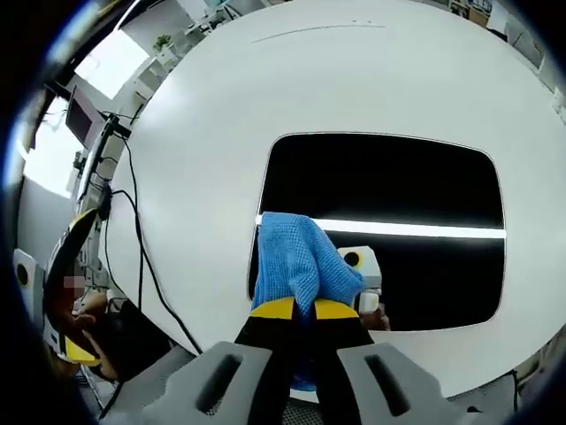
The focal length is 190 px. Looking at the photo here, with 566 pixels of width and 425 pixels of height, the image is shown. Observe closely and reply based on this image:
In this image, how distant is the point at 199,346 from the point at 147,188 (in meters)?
0.26

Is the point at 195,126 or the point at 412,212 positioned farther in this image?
the point at 195,126

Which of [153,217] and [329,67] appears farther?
[153,217]

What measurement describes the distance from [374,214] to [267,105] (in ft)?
0.56

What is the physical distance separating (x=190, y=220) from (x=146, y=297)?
15.4 cm

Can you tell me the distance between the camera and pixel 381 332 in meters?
0.10

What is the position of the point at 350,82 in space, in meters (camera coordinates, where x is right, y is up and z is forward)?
(0.067, 0.154, 0.167)

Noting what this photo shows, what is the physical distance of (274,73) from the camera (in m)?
0.21

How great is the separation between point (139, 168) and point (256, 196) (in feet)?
1.04

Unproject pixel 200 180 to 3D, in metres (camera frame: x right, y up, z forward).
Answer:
(-0.108, 0.041, 0.195)

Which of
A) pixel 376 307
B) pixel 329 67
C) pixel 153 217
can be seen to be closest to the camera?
pixel 376 307

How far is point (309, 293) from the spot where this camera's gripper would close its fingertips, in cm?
3.4

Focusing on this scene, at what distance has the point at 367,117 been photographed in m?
0.15

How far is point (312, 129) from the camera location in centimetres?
16.4

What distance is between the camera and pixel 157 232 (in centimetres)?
20.4

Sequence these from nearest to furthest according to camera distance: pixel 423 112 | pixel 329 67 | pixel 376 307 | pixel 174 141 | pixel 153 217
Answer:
1. pixel 376 307
2. pixel 423 112
3. pixel 329 67
4. pixel 153 217
5. pixel 174 141

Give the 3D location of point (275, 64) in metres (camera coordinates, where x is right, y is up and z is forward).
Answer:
(-0.027, 0.236, 0.218)

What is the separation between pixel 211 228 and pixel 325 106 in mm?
171

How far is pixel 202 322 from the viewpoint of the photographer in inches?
6.05

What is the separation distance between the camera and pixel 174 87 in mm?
346

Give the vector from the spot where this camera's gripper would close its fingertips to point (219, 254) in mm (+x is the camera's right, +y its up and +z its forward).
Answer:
(-80, 19, 36)

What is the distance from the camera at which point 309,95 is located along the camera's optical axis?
7.01 inches

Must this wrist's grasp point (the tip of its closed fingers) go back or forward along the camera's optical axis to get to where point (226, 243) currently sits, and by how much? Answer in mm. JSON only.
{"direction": "forward", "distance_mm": 36}

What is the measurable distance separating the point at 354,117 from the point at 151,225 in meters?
0.29

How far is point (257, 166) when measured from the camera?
17.2cm

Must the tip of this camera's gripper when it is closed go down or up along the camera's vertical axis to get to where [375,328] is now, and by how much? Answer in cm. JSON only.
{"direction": "down", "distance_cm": 2.6}
